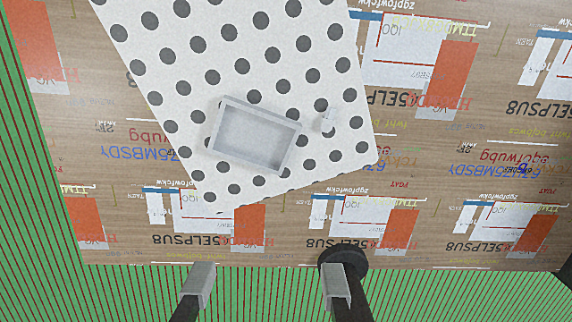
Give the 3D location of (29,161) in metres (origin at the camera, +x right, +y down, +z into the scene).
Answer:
(-1.096, 0.002, 1.175)

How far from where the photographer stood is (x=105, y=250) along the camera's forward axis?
0.460 meters

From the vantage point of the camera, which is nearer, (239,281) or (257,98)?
(257,98)

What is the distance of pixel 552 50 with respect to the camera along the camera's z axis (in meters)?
0.359

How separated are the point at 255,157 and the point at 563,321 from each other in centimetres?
272.3

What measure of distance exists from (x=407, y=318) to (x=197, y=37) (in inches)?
82.04

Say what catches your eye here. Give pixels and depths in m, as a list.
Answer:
- plug (327,120): 0.370 m
- tray (253,136): 0.383 m

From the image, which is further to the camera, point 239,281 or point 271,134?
point 239,281

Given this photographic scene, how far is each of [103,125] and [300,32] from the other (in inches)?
11.28

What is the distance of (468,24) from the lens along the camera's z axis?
33.9 centimetres

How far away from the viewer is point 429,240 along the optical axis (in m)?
0.492

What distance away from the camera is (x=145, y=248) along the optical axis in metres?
0.463

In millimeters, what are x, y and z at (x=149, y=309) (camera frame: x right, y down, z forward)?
(-803, 877, 1618)

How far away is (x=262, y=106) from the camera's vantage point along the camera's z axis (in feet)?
1.211

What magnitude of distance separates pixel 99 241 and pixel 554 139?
73.4 cm

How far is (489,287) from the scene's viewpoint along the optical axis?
67.13 inches

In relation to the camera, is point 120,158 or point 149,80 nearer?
point 149,80

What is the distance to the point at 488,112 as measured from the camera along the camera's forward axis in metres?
0.391
